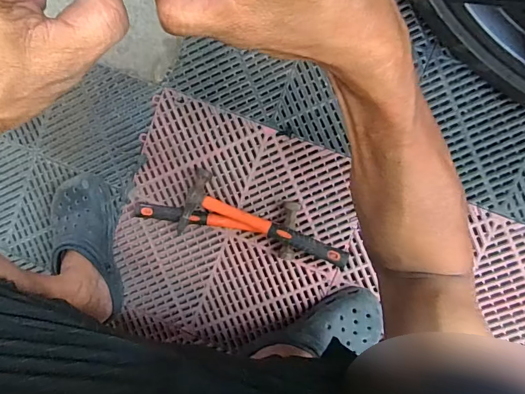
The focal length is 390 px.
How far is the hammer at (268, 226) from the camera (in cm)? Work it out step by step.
Edge pixels: (180, 218), (349, 254)
True size across the view ≈ 28.8 cm
Apparent size = √((349 − 180)² + (254 − 218)²) = 173 px
Distance = focal length × true size / apparent size = 390 × 28.8 / 173 = 64.9 cm
